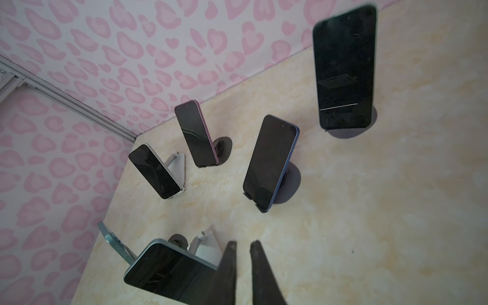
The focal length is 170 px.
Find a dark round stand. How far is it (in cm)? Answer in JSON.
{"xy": [222, 143], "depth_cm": 46.6}
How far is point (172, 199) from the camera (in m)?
0.481
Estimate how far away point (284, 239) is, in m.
0.283
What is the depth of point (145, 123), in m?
0.795
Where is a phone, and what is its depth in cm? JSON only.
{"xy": [344, 35], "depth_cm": 21.5}
